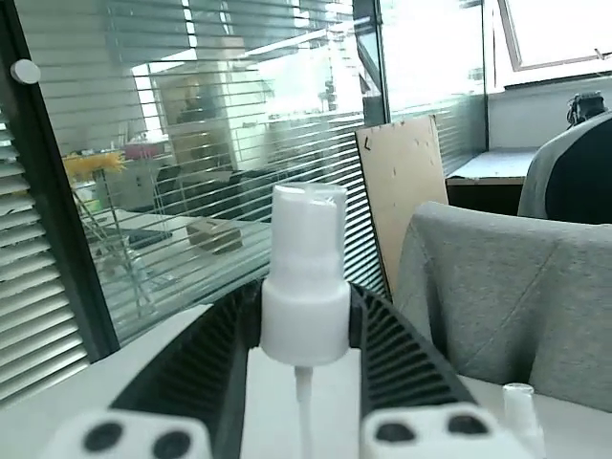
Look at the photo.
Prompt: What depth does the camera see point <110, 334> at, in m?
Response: Roughly 0.731 meters from the viewpoint.

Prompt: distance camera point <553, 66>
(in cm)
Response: Maybe 219.3 centimeters.

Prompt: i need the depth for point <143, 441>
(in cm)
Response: Somewhere near 7.0 centimeters.

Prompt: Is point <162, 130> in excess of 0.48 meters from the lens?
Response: Yes.

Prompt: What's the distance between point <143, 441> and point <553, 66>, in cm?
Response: Somewhere around 260.4 centimeters.

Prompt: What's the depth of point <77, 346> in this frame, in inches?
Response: Around 27.5 inches.

